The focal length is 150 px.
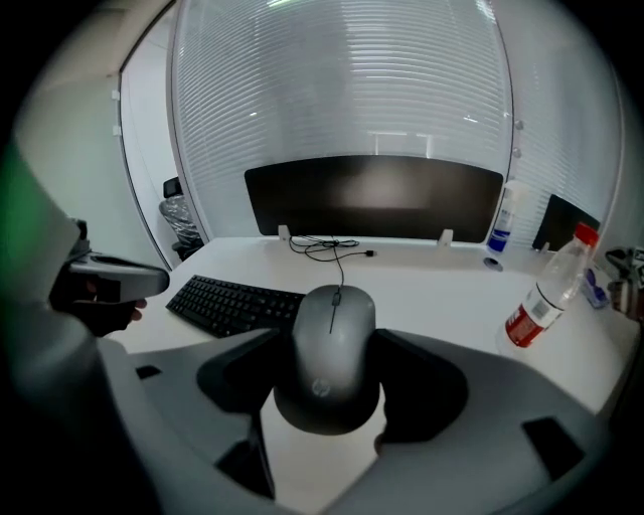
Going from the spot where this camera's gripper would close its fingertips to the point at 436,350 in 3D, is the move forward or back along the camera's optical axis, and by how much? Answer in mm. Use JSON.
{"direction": "back", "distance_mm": 55}

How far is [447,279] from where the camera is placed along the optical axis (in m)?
0.301

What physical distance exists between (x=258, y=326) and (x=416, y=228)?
18.54 inches

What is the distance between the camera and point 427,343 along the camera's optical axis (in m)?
0.060

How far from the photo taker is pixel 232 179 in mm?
486

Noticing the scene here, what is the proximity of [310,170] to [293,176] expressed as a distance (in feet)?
0.178

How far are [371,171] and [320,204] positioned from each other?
0.171 meters

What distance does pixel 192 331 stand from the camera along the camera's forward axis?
0.772 feet

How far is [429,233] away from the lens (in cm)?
41.1

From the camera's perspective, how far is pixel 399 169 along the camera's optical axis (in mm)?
335

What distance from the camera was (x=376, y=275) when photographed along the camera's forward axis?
1.125 ft

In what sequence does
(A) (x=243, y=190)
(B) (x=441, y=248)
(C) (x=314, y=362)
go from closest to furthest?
(C) (x=314, y=362) < (B) (x=441, y=248) < (A) (x=243, y=190)

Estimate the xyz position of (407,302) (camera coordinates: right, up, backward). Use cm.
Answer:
(15.7, -8.9, -26.8)

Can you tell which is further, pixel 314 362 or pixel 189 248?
pixel 189 248

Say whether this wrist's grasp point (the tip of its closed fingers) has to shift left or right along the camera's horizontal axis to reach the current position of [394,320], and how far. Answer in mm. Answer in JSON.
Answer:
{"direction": "right", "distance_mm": 127}

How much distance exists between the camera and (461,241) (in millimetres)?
395

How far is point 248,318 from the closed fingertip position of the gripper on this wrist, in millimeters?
202

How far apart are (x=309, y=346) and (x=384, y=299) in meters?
0.238

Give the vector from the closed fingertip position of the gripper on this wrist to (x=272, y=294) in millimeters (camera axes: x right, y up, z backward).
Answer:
(-101, -23, -185)

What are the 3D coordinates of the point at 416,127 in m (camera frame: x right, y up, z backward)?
(0.238, 0.342, -0.294)

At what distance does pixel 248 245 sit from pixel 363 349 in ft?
1.819

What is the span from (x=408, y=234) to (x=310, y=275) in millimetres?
316

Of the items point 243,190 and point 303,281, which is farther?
point 243,190

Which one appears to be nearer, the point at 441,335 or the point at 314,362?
the point at 314,362

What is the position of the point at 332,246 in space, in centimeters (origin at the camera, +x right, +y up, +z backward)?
(2.0, 2.9, -45.7)

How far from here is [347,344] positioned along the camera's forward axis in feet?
0.269

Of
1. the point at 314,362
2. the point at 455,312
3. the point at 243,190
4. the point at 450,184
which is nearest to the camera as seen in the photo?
the point at 314,362
